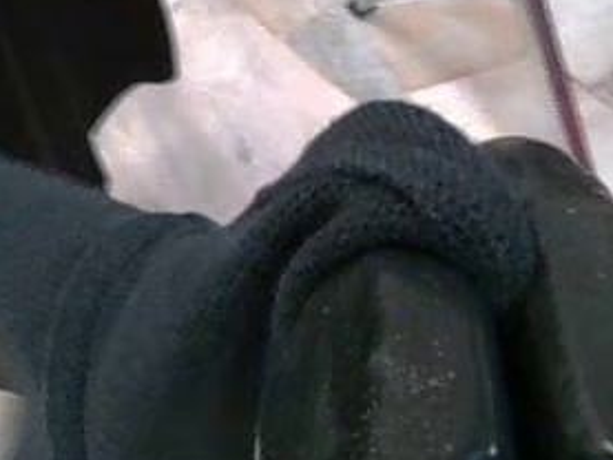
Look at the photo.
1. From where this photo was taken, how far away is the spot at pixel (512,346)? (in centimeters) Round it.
Approximately 7 centimeters
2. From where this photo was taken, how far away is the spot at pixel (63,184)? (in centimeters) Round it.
Approximately 15 centimeters
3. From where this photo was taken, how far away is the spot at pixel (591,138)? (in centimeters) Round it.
Approximately 90 centimeters
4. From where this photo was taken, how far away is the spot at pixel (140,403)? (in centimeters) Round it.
Approximately 10 centimeters
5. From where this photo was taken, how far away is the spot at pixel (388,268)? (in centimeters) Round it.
Approximately 7 centimeters
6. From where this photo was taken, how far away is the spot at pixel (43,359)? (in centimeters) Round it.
Approximately 12 centimeters
